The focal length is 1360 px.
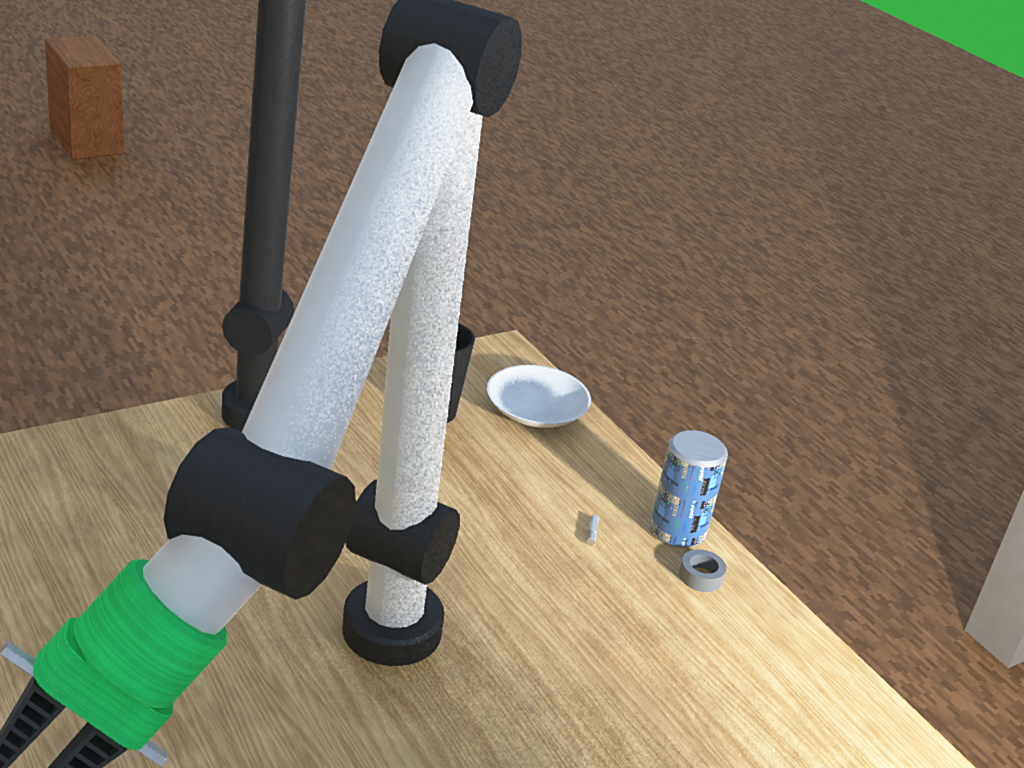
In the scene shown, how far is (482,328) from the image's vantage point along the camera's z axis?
3644 millimetres

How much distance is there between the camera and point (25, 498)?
145.9 centimetres

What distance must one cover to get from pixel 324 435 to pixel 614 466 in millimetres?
879

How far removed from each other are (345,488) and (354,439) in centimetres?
84.3

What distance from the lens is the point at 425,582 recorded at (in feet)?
4.17

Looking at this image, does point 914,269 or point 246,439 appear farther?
point 914,269

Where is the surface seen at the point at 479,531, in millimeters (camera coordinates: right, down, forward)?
(-36, 165, 1512)

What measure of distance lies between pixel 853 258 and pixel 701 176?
663 millimetres

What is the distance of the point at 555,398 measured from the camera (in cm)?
175.1

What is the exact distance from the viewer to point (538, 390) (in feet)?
5.77

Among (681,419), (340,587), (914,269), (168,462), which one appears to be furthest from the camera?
(914,269)

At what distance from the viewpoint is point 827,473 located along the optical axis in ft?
10.77

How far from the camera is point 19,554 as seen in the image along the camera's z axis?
1.39 meters

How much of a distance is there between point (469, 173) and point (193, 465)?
0.39 m

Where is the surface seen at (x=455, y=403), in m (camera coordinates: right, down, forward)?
(-0.070, 0.024, 1.669)

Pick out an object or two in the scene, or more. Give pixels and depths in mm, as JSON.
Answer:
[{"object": "battery", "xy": [592, 530], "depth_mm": 1523}, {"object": "bowl", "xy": [538, 395], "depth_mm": 1752}]

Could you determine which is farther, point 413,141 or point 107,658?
point 413,141

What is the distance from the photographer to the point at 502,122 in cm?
487.5
